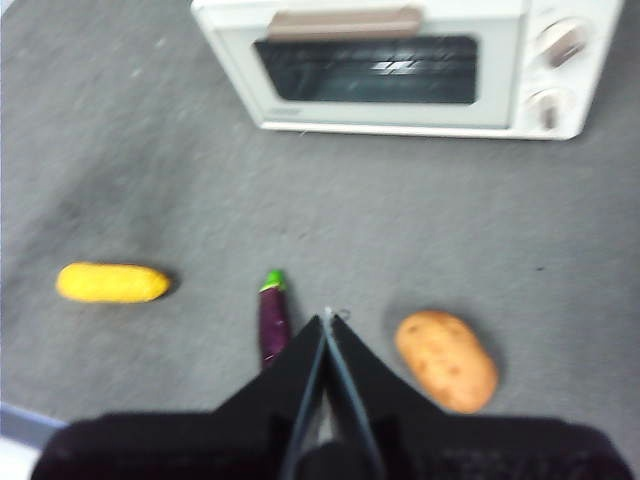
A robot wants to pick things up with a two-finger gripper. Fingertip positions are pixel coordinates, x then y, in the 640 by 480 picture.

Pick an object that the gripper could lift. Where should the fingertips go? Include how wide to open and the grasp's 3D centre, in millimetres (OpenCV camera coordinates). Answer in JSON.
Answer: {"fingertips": [[406, 385], [484, 335]], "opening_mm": 82, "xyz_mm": [102, 106, 394]}

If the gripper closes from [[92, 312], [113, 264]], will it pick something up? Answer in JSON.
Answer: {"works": true}

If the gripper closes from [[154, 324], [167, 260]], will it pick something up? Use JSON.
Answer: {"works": false, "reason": "off_balance"}

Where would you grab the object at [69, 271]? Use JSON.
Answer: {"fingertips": [[118, 261], [119, 316]]}

